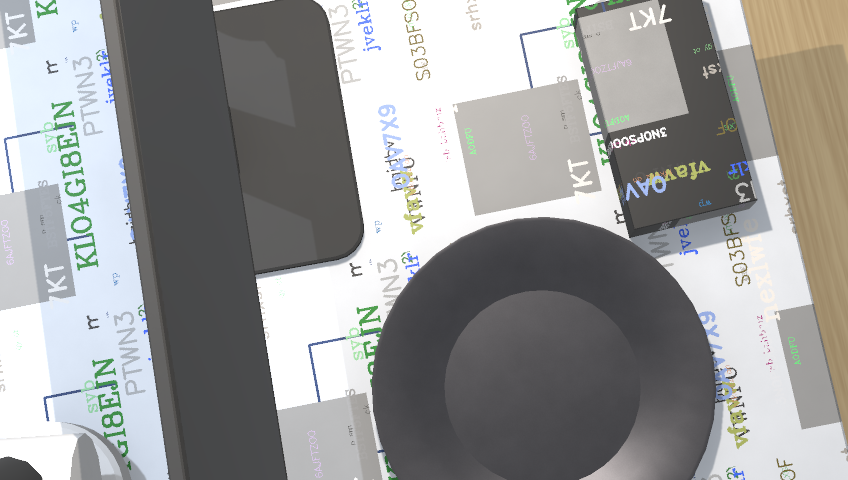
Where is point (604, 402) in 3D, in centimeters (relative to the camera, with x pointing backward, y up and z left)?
(-117.3, -12.7, -14.1)

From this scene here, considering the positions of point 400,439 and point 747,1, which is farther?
point 747,1

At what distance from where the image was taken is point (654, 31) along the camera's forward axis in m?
1.179

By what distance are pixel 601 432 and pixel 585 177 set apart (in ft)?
0.665

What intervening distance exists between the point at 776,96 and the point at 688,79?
32.40 inches

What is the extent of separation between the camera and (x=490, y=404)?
1.177 metres

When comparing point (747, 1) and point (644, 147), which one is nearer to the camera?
point (644, 147)

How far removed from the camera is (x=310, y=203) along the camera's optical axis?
47.32 inches

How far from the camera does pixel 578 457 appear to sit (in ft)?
3.830

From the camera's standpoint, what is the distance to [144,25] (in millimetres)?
841

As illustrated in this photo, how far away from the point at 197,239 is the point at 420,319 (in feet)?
1.066

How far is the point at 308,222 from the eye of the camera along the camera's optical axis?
3.936ft

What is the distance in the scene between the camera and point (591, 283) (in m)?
1.184

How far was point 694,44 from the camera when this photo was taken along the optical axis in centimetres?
117.6

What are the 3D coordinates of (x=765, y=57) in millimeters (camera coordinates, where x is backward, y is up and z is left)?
(-1961, 238, -445)

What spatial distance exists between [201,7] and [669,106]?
366 millimetres

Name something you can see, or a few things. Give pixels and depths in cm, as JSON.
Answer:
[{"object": "monitor", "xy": [209, 208], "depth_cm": 95.5}]
